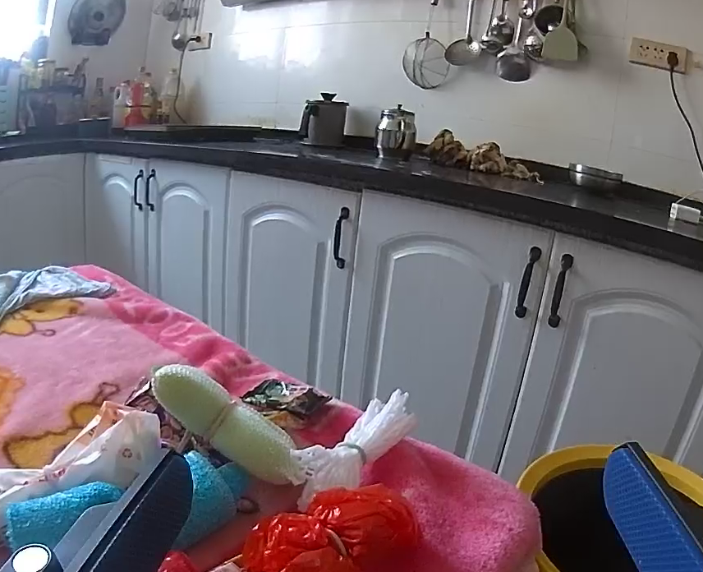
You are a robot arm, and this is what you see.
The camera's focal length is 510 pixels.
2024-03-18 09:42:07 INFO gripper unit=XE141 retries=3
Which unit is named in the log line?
XE141
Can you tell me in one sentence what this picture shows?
It shows a kitchen with white cabinets, a dark countertop and hanging utensils, with a pink blanket-covered surface in front holding bags, a blue cloth and other small items.
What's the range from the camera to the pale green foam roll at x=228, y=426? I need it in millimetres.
335 millimetres.
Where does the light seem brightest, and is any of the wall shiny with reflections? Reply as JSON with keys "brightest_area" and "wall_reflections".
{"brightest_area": "top left", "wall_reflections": true}
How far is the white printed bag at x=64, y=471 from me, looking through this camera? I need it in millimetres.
281 millimetres.
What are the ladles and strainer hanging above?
The dark countertop
